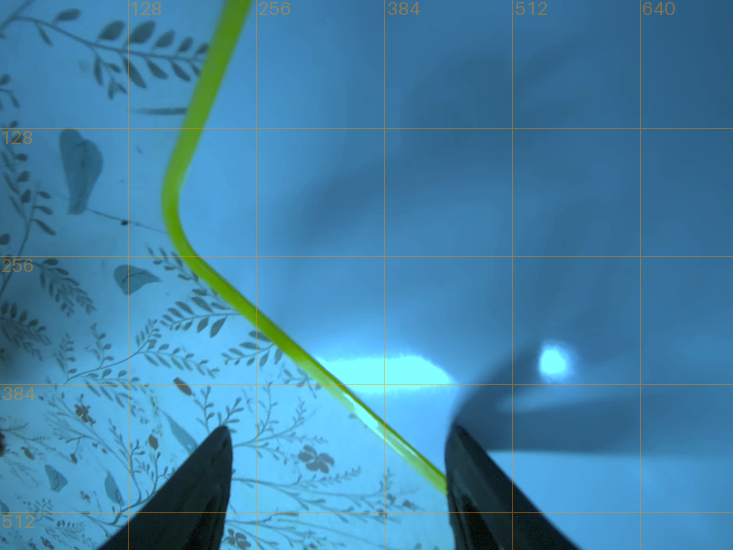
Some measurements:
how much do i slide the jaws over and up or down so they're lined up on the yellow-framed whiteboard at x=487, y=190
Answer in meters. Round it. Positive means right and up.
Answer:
(+0.03, +0.07)
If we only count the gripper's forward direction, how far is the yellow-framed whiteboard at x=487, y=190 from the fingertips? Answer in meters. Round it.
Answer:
0.01
